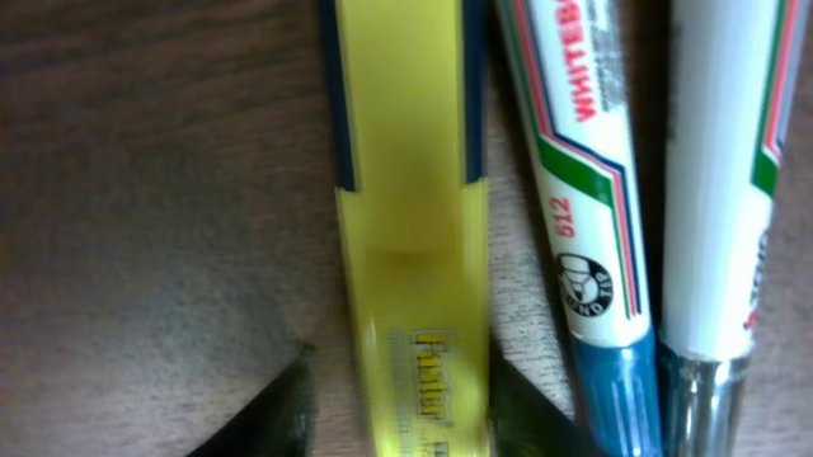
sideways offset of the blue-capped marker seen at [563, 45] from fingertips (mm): right 23
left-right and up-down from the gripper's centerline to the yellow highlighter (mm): right 1, up 69
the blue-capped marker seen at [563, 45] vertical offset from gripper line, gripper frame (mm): up 70
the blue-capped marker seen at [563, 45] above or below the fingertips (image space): above
